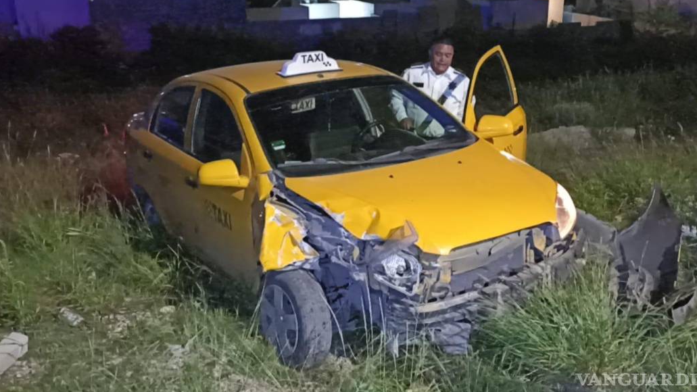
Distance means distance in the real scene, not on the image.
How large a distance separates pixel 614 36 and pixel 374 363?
2291 cm

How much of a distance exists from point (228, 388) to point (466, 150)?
6.68 ft

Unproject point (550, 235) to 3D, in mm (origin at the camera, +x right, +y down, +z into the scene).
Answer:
(1078, 211, 3559)

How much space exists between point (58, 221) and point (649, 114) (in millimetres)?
7816

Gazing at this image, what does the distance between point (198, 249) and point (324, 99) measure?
134 cm

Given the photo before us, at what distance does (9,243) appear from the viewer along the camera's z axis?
542cm

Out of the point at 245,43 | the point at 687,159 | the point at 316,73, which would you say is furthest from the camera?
the point at 245,43

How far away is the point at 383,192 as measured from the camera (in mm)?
3616

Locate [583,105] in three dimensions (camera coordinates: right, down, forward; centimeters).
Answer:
(345, -133, 979)

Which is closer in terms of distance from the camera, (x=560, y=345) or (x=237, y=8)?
(x=560, y=345)

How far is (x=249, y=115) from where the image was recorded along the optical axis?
414cm

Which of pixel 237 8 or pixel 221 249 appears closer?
pixel 221 249

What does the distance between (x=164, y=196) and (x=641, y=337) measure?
3324mm

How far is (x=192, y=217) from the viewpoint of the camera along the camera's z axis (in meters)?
4.58

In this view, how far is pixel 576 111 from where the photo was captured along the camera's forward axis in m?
9.60

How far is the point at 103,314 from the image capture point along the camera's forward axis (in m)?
4.48

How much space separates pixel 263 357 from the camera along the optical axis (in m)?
3.62

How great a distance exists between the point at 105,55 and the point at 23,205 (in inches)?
553

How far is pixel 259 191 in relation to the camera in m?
3.80

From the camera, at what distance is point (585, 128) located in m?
8.48

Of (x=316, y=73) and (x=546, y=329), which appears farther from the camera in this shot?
(x=316, y=73)

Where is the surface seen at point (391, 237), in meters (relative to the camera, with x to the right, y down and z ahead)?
(0.21, 0.20, 3.30)

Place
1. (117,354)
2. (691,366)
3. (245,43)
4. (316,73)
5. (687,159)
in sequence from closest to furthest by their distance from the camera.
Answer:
(691,366), (117,354), (316,73), (687,159), (245,43)
